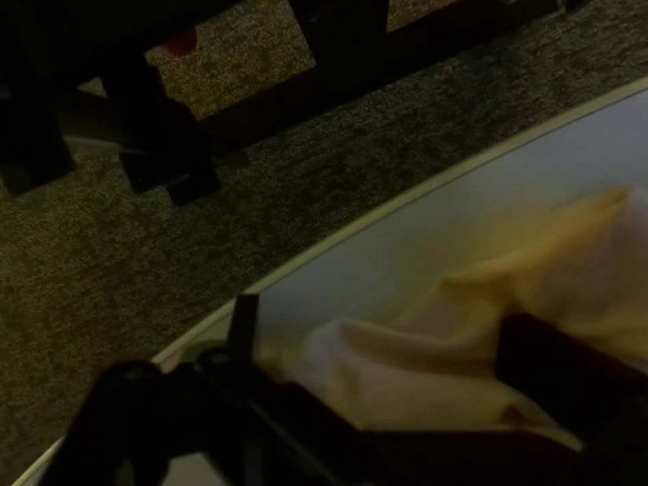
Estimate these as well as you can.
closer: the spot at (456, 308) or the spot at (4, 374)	The spot at (456, 308)
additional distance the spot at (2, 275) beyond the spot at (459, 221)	0.817 meters
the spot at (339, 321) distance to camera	0.149 meters
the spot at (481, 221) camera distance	0.153 meters
